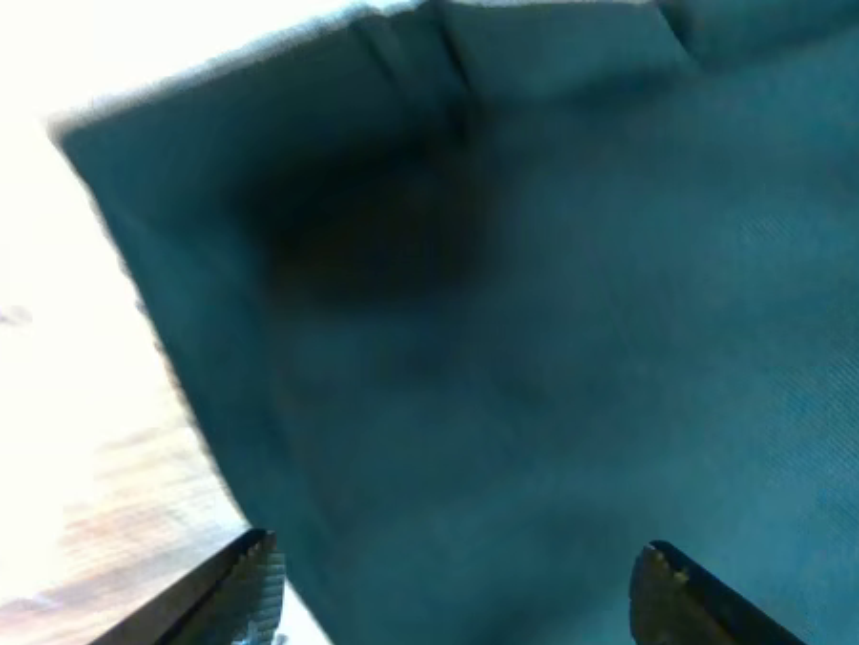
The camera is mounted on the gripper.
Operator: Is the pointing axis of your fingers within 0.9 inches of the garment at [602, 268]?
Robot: no
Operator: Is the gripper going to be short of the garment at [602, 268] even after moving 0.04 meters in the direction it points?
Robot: yes
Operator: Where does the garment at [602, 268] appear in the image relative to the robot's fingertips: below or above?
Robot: above
